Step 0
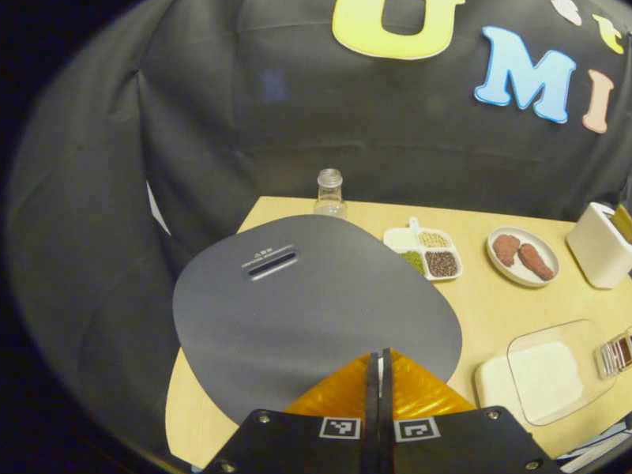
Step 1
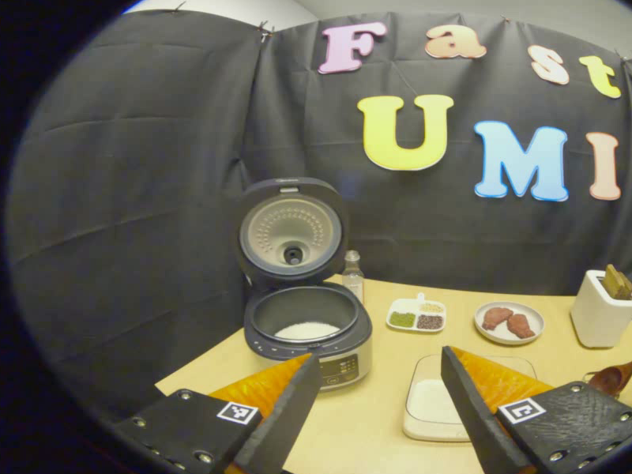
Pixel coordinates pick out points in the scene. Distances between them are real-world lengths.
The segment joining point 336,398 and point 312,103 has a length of 1.130 m.
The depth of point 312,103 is 0.929 m.
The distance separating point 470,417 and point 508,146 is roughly 0.953 m.
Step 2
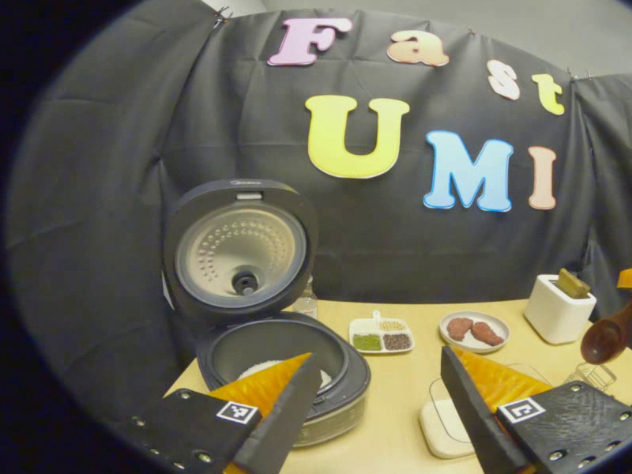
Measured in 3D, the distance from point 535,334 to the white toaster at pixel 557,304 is 0.154 m.
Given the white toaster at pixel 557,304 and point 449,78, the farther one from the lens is point 449,78.
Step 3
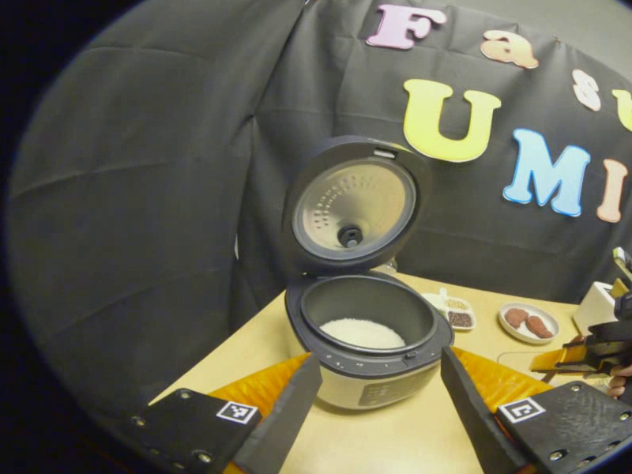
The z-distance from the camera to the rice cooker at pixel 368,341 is 0.419 m.
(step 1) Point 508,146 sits 0.645 m from the camera.
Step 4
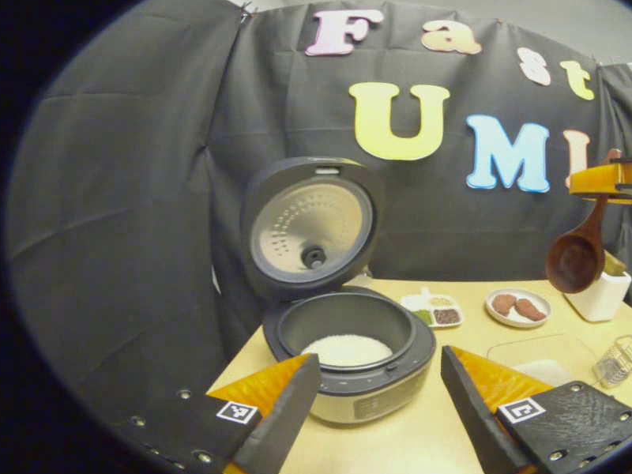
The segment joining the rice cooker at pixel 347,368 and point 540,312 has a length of 0.648 m.
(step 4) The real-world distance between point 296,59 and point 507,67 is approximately 0.851 m.
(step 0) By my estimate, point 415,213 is 0.682 m from the camera.
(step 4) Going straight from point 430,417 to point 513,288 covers 0.596 m.
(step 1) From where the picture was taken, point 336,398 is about 0.415 m away.
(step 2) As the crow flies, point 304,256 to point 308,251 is 0.014 m.
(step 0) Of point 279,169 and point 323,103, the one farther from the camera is point 279,169.
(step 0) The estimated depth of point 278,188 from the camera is 0.734 m.
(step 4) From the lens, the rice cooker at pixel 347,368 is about 0.277 m away.
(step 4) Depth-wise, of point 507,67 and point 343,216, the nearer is point 343,216.
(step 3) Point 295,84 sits 0.792 m from the camera.
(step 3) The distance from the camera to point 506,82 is 0.554 m.
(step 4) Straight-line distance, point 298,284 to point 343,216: 0.162 m.
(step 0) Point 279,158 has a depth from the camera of 0.666 m.
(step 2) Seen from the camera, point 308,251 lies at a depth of 0.443 m.
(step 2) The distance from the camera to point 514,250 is 0.821 m.
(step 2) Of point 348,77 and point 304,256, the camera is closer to point 304,256.
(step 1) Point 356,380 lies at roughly 0.431 m from the camera.
